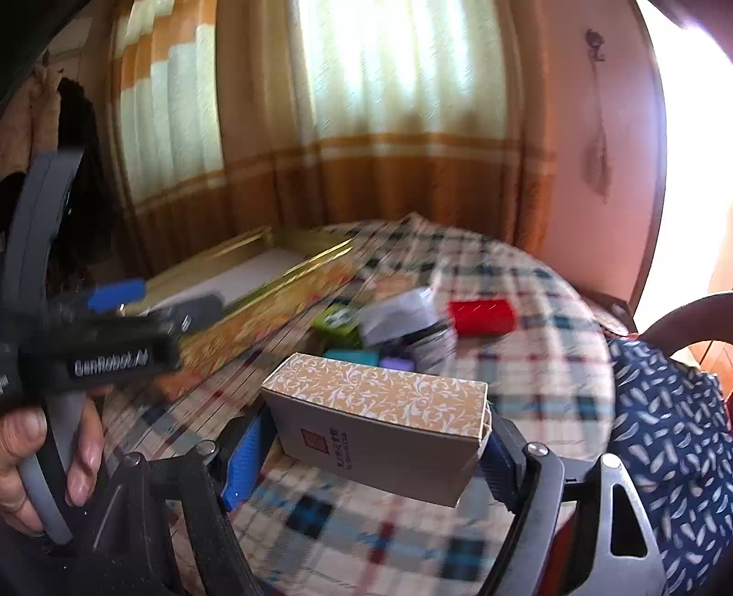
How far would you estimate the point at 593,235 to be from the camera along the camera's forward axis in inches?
25.69

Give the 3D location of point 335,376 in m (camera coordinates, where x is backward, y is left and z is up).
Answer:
(-0.097, 0.012, -0.021)

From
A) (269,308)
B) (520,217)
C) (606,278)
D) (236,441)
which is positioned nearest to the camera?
(236,441)

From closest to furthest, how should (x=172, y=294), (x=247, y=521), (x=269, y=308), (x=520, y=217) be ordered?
(x=247, y=521)
(x=269, y=308)
(x=172, y=294)
(x=520, y=217)

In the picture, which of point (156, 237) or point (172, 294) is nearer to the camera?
point (172, 294)

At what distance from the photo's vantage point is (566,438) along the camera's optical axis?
13.8 cm

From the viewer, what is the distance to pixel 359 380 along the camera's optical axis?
0.094 metres

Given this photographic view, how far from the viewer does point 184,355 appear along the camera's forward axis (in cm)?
19.5

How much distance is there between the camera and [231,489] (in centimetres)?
6.2

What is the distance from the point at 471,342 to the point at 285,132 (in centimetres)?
81.9

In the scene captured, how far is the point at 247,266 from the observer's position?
0.408 metres

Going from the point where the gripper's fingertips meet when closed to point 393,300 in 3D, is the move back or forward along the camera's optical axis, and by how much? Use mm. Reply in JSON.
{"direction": "forward", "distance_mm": 61}

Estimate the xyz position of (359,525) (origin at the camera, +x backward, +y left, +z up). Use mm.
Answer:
(-118, 5, -109)

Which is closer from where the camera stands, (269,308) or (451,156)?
(269,308)

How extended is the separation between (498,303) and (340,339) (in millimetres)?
153

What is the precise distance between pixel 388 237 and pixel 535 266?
24.7 centimetres

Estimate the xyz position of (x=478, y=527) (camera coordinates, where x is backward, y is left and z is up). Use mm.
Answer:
(-107, -56, -109)

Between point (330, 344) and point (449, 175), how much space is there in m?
0.615

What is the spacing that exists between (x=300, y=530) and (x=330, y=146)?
0.814 m

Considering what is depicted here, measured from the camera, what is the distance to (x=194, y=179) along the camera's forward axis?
86.1 centimetres

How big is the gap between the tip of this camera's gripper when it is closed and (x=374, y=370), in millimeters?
36

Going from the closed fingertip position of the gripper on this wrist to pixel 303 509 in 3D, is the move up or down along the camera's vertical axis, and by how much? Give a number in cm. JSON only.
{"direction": "down", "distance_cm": 7.1}

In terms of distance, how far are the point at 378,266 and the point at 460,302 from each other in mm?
157

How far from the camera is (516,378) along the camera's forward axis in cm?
19.4

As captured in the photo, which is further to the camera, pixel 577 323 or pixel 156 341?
pixel 577 323

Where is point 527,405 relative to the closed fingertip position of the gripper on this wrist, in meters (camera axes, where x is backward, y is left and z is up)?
(-0.040, -0.110, -0.026)

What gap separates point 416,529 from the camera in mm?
113
